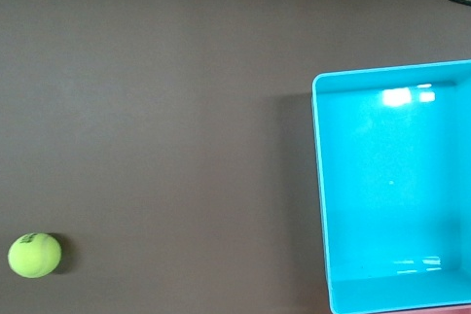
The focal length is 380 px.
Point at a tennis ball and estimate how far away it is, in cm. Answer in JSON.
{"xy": [34, 254], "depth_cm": 54.0}
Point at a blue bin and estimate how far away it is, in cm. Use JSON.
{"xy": [411, 136], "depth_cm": 58.4}
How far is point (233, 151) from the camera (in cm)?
58.3
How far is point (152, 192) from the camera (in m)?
0.588
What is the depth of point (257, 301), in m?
0.608
